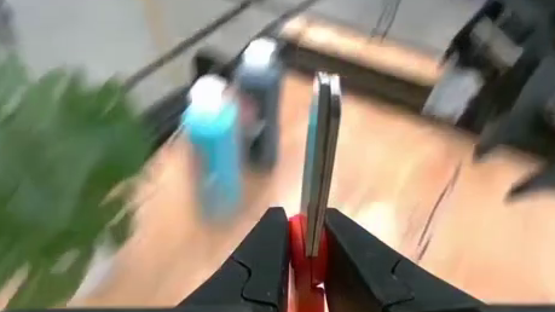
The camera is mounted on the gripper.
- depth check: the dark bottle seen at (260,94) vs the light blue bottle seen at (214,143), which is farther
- Of the dark bottle seen at (260,94) and the light blue bottle seen at (214,143), the more remote from the camera is the dark bottle.
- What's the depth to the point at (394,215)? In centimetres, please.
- The z-distance from the camera to the point at (394,215) is 45.8cm.
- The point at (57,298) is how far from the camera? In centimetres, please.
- Measured from the camera, the point at (57,298) is 24.4cm away.
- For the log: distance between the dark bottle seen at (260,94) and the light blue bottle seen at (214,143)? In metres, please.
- The direct distance between the dark bottle seen at (260,94) and the light blue bottle seen at (214,143) works out to 0.086m.
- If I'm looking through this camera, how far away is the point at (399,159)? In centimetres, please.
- Looking through the camera, the point at (399,159) is about 52.5cm away.
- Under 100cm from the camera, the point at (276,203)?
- Yes
